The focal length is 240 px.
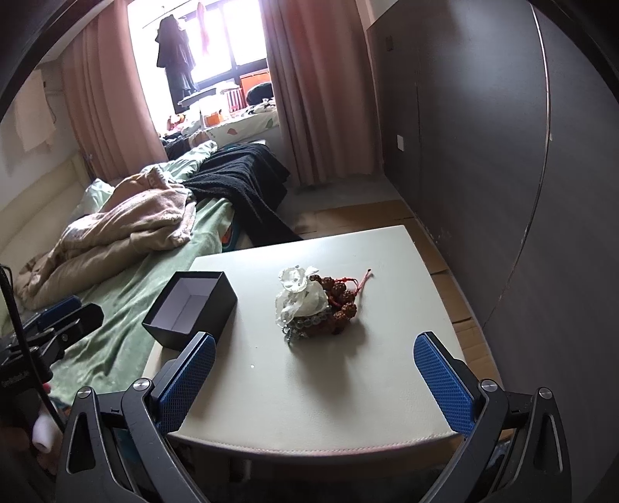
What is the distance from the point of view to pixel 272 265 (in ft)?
1.35

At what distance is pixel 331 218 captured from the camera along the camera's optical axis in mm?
1354

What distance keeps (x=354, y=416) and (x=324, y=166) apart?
1643 mm

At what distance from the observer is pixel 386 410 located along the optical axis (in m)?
0.20

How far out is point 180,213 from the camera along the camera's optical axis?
23.54 inches

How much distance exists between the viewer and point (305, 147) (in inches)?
57.84

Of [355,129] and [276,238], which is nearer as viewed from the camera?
[276,238]

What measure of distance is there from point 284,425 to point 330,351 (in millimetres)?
102

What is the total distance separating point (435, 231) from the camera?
38.63 inches

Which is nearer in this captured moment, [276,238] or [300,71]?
[276,238]

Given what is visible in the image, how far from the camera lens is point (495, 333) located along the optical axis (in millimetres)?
564

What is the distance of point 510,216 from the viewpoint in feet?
1.49

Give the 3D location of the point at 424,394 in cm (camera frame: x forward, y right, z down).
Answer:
(20.0, 11.4, 13.1)

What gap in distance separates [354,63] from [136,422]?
1.72 metres

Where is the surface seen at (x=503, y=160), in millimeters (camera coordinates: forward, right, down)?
(421, 492, -273)

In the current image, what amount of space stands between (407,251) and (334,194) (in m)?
1.30

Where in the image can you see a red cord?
(346, 279)

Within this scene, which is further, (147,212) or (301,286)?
(147,212)
